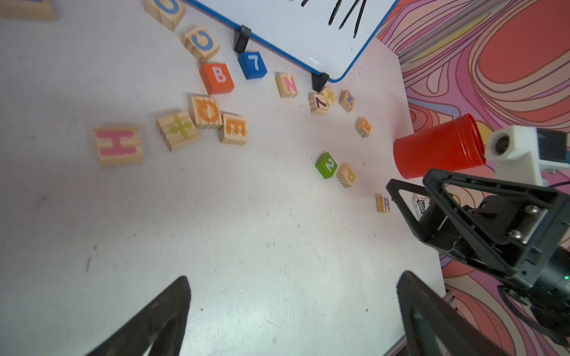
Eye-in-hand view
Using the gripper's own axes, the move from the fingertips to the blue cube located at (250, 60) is 4.7 centimetres left, 9.6 centimetres up and 24.2 centimetres forward.
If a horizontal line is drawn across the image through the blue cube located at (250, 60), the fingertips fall below it.
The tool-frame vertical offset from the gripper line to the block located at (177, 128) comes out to 3.8 centimetres up.
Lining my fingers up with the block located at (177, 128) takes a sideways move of 10.7 centimetres left.
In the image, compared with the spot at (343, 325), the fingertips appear higher.
